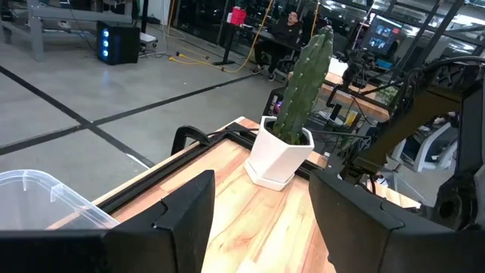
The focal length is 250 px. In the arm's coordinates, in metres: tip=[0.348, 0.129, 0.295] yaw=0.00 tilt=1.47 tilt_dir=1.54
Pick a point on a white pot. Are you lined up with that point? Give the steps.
White pot: at (276, 158)
Where the gripper would land if lowered straight down: below the picture
Offset right in the picture ≈ 0.119 m
Offset up in the picture ≈ 0.388 m
Picture right, in the arm's axes = (cos(yaw), sin(yaw)) = (cos(0.00), sin(0.00)) = (1.000, 0.000)
Picture up, in the arm's axes = (-sin(yaw), cos(yaw)) = (0.000, 1.000)
Move = offset right × picture right + offset up × picture up = 0.119 × (1.000, 0.000) + 0.388 × (0.000, 1.000) = (0.119, 0.388) m
Goal = tip + move = (0.348, 0.129) + (0.119, 0.388) = (0.467, 0.517) m
Distance to move = √(0.119² + 0.388²) = 0.406 m
Lined up (within 0.02 m)? 0.406 ≥ 0.02, so no
